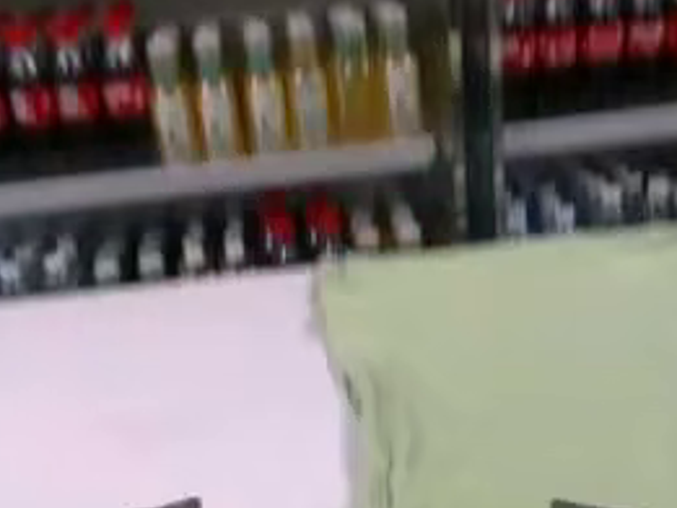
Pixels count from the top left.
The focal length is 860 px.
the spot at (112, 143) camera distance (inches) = 53.6
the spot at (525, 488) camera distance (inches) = 15.9
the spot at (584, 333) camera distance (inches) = 21.7
